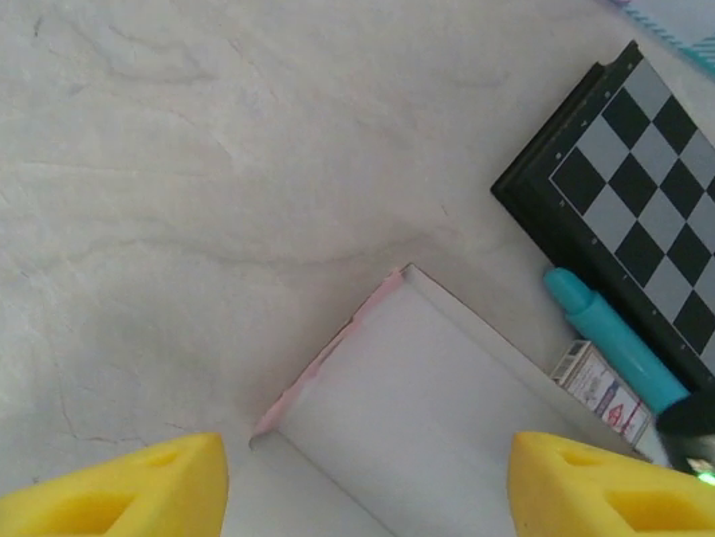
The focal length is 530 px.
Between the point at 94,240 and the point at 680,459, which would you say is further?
the point at 94,240

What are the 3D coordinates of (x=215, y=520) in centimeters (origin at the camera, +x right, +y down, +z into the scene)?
(-2.4, 4.2, 8.8)

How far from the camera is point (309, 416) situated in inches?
13.47

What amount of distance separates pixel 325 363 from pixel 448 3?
0.996ft

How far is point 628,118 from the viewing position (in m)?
0.42

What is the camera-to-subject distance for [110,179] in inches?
12.60

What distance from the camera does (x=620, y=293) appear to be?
1.318 feet

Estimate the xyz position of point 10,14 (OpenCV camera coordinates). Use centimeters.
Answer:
(-20.6, -15.1, 31.0)

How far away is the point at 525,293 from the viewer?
0.42m

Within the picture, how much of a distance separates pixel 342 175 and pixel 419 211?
0.209 ft

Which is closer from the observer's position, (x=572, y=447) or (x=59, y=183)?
(x=572, y=447)

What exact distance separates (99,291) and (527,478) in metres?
0.29

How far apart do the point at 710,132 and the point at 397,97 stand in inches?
13.69

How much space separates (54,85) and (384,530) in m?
0.35

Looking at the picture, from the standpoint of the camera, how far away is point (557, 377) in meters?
0.41

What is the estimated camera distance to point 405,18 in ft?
1.33

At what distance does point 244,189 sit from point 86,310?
4.74 inches

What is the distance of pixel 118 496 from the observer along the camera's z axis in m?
0.07

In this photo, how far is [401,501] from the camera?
0.35 metres

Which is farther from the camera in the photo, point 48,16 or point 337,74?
point 337,74

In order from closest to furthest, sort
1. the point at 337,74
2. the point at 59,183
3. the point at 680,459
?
the point at 680,459
the point at 59,183
the point at 337,74

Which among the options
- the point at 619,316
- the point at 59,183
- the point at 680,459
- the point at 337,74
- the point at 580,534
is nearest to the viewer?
the point at 580,534

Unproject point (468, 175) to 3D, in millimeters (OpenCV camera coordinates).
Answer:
(87, -73, 411)
